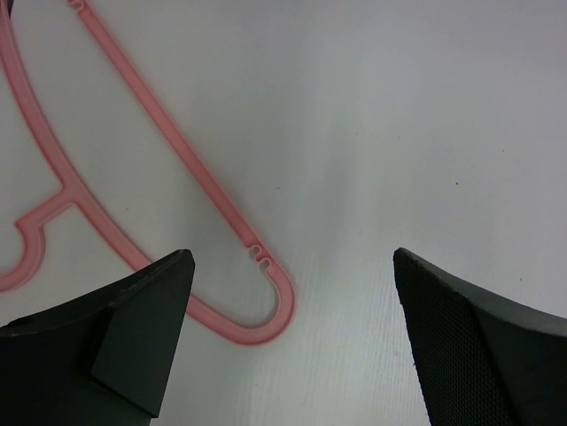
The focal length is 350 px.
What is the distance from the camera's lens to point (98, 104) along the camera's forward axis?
1.036 feet

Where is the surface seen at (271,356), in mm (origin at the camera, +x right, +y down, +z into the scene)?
(-15, 127, 308)

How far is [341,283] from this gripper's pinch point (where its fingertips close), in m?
0.180

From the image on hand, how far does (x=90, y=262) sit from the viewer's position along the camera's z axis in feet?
0.997

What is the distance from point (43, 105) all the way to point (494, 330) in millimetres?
380

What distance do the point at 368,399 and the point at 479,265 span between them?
16.2cm

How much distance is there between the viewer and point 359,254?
0.320 metres

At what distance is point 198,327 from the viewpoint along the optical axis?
30.6 cm

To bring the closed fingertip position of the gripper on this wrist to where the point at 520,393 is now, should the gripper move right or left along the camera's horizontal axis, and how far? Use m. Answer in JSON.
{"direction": "right", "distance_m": 0.043}

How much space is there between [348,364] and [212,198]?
0.194 m

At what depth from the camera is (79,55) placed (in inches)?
12.53

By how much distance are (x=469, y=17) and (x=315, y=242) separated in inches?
10.87

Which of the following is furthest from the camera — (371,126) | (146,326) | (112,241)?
(371,126)

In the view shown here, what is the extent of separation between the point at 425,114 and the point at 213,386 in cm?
32.0

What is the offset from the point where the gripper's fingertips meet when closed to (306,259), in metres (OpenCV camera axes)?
(0.016, 0.023, 0.167)

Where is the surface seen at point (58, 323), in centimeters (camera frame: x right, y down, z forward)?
(-4.9, 2.3, 7.3)

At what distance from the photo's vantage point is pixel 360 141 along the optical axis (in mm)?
329

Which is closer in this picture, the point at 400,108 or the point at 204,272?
the point at 204,272

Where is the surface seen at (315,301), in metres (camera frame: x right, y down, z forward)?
(0.025, 0.079, 0.314)

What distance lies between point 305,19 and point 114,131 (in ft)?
0.691

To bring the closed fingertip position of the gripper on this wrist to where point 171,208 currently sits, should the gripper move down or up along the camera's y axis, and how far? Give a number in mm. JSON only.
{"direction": "up", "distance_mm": 24}

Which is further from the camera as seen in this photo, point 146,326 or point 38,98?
point 38,98

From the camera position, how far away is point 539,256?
0.330 m

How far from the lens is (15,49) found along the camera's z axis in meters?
0.314

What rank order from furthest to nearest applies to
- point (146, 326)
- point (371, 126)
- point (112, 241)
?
point (371, 126) > point (112, 241) > point (146, 326)

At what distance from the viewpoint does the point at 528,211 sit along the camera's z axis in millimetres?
333
